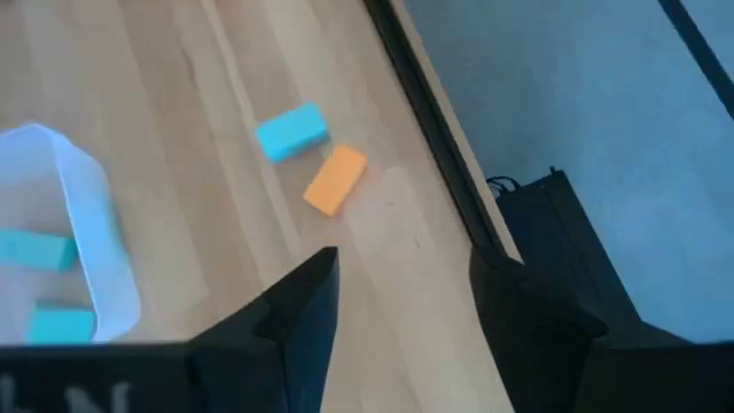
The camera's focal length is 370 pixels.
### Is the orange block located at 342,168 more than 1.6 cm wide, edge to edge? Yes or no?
yes

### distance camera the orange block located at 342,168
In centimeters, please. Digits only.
33.2

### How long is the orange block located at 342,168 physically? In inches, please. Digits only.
2.4

